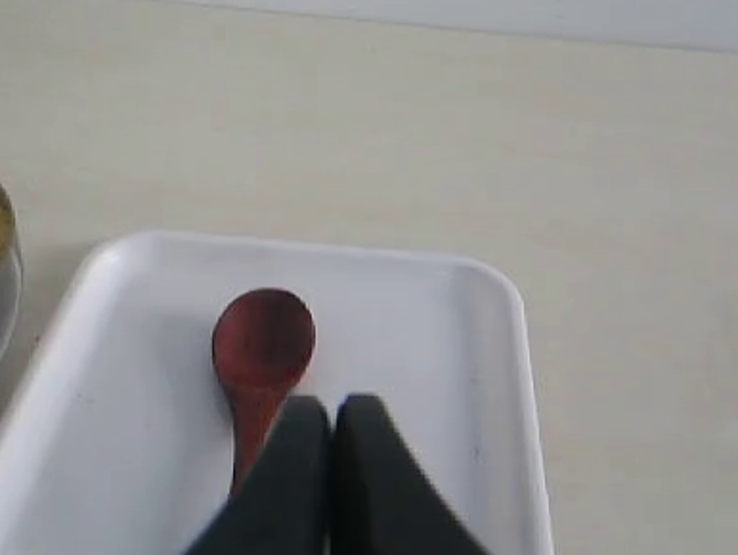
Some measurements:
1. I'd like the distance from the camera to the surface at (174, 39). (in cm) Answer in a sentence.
The surface at (174, 39) sits 63.1 cm from the camera.
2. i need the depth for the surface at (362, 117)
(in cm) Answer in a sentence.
From where the picture was taken, the surface at (362, 117) is about 55.5 cm away.
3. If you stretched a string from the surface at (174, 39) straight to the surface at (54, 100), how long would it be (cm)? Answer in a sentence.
The Euclidean distance from the surface at (174, 39) to the surface at (54, 100) measures 10.8 cm.
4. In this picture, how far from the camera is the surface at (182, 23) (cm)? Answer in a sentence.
The range from the camera to the surface at (182, 23) is 65.1 cm.
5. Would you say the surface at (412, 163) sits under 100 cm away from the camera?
yes
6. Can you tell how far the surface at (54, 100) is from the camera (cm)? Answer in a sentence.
The camera sees the surface at (54, 100) at a depth of 55.8 cm.
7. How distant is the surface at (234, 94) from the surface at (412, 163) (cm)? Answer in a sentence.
The real-world distance between the surface at (412, 163) and the surface at (234, 94) is approximately 13.1 cm.
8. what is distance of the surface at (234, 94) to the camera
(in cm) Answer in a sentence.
The distance between the lens and the surface at (234, 94) is 57.3 cm.
